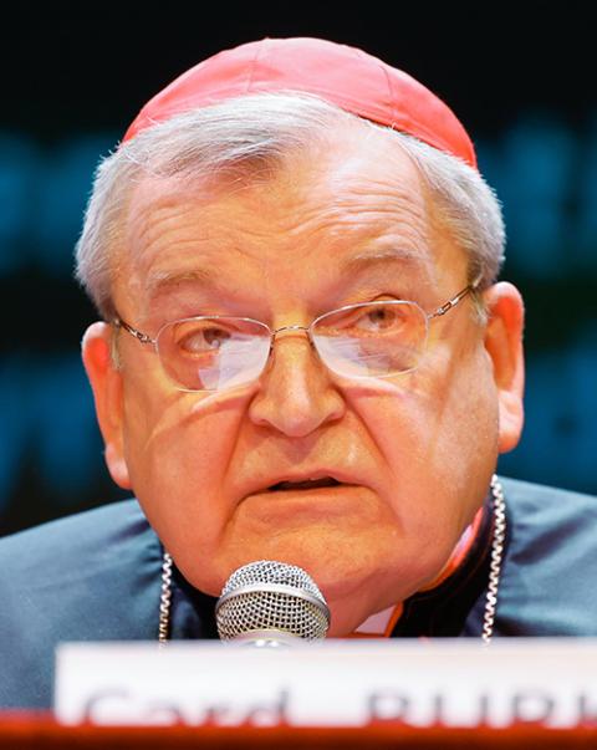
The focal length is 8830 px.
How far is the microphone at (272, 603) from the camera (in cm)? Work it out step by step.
Edge pixels: (215, 610), (329, 610)
Physical span parallel to the image plane ≈ 4.2 cm
Apparent span = 329 - 215 = 114 px
Depth = focal length · physical span / apparent span = 8830 · 4.2 / 114 = 325.3 cm
